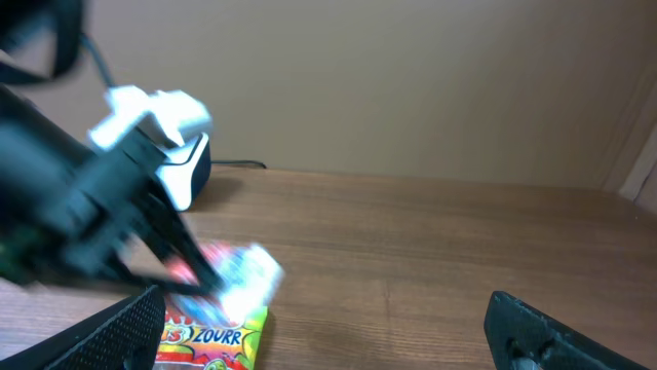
Prompt: Which of these is closer to the viewer: the spot at pixel (402, 24) or the spot at pixel (137, 346)? Reply in plain English.
Response: It's the spot at pixel (137, 346).

Prompt: The spot at pixel (355, 132) is how far from the camera? [centimetres] Reply in plain English.
Response: The depth is 61.6 centimetres.

Prompt: How far is the spot at pixel (38, 313) from me, looking through this camera? [centimetres] Reply in plain English.
Response: 30.8 centimetres.

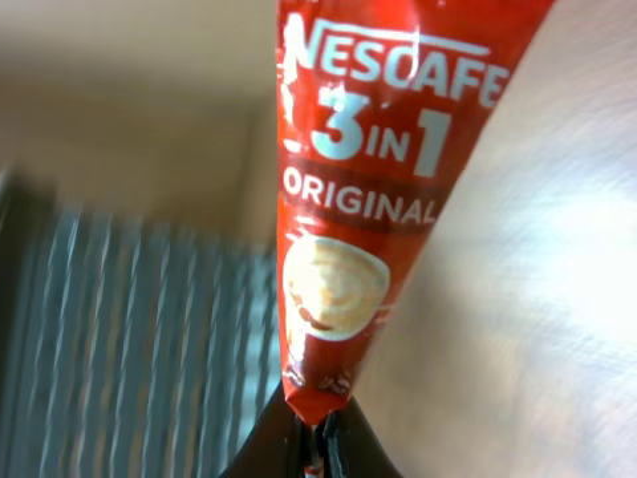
Prompt: Which of these is closer to the viewer: the spot at pixel (291, 321) or the spot at pixel (475, 286)? Reply in plain English.
Response: It's the spot at pixel (291, 321).

Prompt: The spot at pixel (124, 279) is how far from the camera? [centimetres] Reply in plain English.
Response: The depth is 33.9 centimetres.

Prompt: How far is the spot at pixel (93, 219) from me, looking through this camera? [centimetres] Reply in plain English.
Response: 33.9 centimetres.

